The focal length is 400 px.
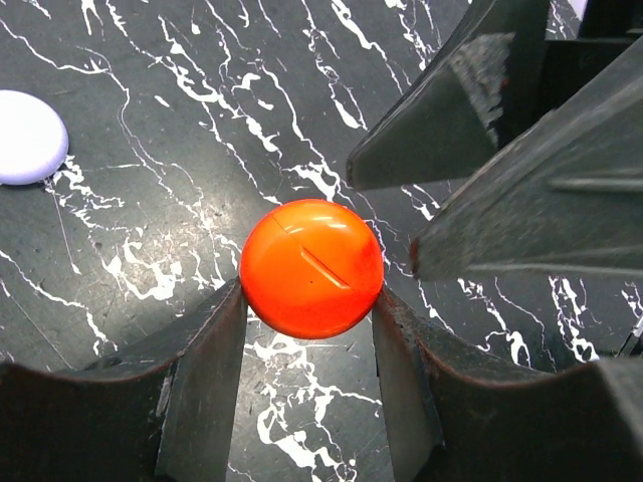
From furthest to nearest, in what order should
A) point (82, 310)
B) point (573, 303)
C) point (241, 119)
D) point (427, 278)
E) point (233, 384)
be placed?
point (573, 303) > point (241, 119) > point (82, 310) > point (233, 384) > point (427, 278)

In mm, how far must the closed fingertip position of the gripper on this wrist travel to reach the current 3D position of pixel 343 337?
137

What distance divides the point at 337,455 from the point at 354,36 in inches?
12.41

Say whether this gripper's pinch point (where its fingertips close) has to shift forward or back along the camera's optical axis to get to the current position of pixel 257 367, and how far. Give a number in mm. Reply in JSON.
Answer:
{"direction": "forward", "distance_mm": 101}

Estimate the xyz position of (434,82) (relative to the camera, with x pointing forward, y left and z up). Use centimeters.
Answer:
(14.0, -4.3, 5.7)

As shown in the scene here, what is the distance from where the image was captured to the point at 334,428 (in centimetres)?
26.3

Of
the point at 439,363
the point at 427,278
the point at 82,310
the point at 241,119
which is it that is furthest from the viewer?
the point at 241,119

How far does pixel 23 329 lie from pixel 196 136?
0.485 ft

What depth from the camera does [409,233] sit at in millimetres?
310

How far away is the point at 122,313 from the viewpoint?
225mm

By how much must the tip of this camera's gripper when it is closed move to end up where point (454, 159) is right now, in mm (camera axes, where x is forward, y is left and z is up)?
(7, -57, 52)

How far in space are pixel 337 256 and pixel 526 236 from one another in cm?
5.5

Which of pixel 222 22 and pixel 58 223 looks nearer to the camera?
pixel 58 223

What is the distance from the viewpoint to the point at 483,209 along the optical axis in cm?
8.9

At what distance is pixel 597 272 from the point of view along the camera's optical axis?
3.78 inches

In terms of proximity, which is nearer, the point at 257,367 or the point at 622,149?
the point at 622,149

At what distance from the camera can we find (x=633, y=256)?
0.310ft

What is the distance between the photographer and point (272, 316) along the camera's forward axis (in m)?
0.133

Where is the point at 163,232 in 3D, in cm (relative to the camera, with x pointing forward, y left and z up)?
(24.0, 9.2, 0.7)

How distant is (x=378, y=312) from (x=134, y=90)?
0.210m

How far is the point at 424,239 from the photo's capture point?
0.093 m

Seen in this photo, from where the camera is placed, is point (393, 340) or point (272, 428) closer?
point (393, 340)

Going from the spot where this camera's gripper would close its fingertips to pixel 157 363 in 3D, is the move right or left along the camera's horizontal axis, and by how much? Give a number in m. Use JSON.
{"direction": "left", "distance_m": 0.028}

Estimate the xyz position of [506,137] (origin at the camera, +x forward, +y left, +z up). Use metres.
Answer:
(0.157, -0.077, 0.043)

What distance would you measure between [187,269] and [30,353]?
0.298 ft

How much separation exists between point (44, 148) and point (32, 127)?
1.2 cm

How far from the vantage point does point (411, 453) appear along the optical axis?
0.093 meters
